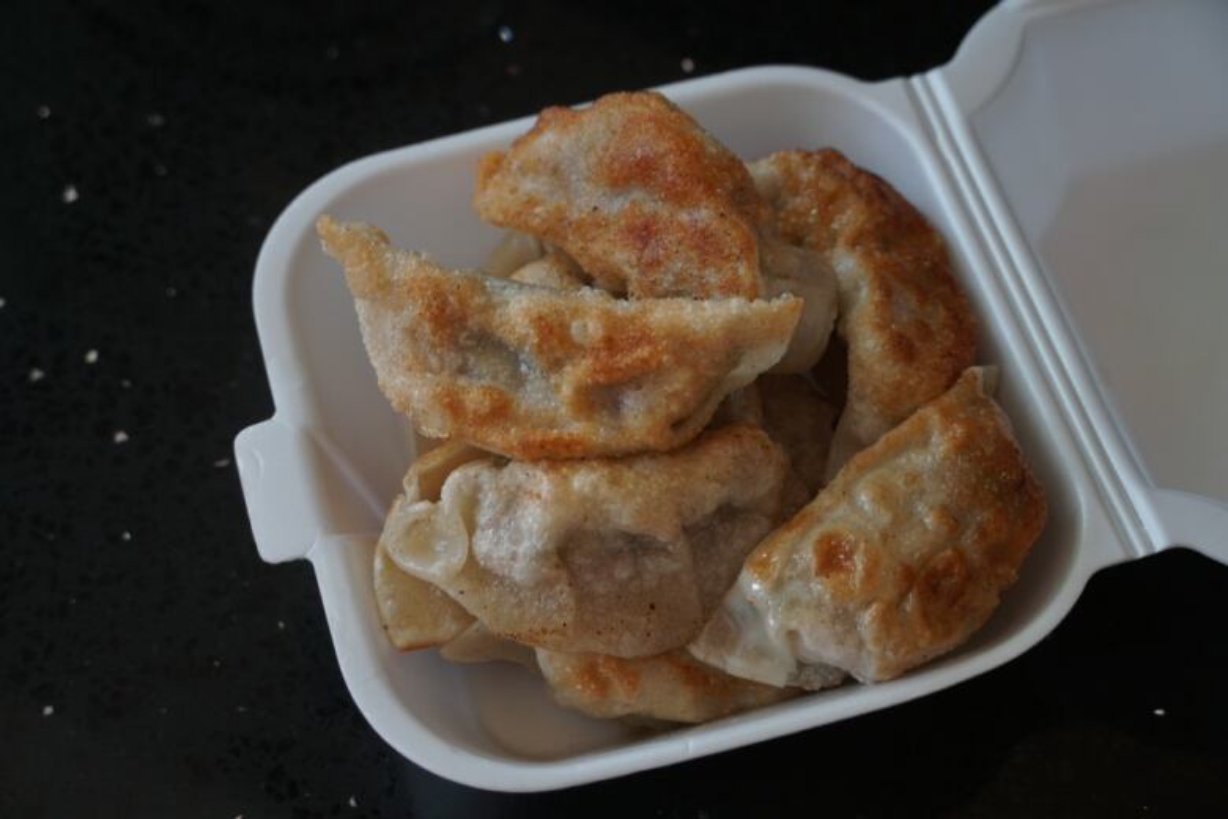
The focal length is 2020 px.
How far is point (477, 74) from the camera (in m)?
0.506
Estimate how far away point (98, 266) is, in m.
0.476
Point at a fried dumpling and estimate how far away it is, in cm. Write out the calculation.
Pixel: (548, 353)
Opposite edges: (359, 320), (747, 381)
Span in the image = sqrt((747 - 359)^2 + (381 - 320)^2) = 393 px
Physical span ≈ 7.2 cm
Distance = focal length * physical span / span in the image = 2020 * 7.2 / 393 = 37.0 cm
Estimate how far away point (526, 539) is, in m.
0.363
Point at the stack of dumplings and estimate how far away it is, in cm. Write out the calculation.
Pixel: (688, 427)
Opposite edges: (317, 226), (1028, 547)
Span in the image = sqrt((1028 - 317)^2 + (547 - 226)^2) = 780 px
Physical span ≈ 14.5 cm
Distance = focal length * physical span / span in the image = 2020 * 14.5 / 780 = 37.6 cm
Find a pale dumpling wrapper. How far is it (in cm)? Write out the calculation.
Pixel: (597, 542)
Opposite edges: (399, 564), (776, 517)
Span in the image = sqrt((776 - 399)^2 + (564 - 517)^2) = 380 px
Physical span ≈ 7.0 cm
Distance = focal length * physical span / span in the image = 2020 * 7.0 / 380 = 37.2 cm
